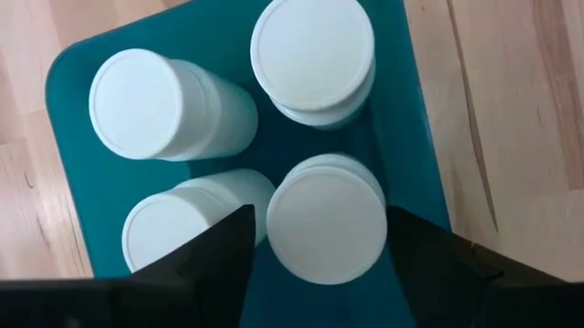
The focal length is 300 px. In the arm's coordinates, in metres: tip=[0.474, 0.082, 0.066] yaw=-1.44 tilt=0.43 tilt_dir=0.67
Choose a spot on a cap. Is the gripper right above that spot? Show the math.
Cap: pixel (325, 218)
Going straight down, the gripper lands at: (321, 218)
Error right in the picture ≈ 0.004 m
Error up in the picture ≈ 0.003 m
Picture right, in the arm's axes = (cos(yaw), sin(yaw)) = (cos(-1.44), sin(-1.44)) = (0.130, -0.991)
Picture up, in the arm's axes = (-sin(yaw), cos(yaw)) = (0.991, 0.130)
Move = error right × picture right + error up × picture up = 0.004 × (0.130, -0.991) + 0.003 × (0.991, 0.130) = (0.003, -0.004) m
Target = tip + move = (0.474, 0.082) + (0.003, -0.004) = (0.477, 0.078) m
Length of the move = √(0.003² + (-0.004)²) = 0.005 m
Lined up (within 0.02 m)? 0.005 < 0.02, so yes
